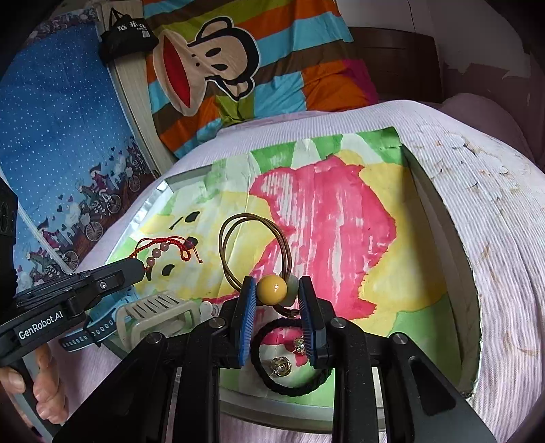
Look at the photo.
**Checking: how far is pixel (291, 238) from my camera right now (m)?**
Close to 0.188 metres.

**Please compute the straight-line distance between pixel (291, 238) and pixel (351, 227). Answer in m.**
Approximately 0.054 metres.

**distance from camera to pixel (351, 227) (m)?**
0.173 metres or so.

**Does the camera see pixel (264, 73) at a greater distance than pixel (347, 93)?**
Yes.

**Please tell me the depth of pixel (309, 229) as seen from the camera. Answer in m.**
The camera is 0.188 metres from pixel (309, 229).

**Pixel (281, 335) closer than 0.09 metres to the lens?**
No.

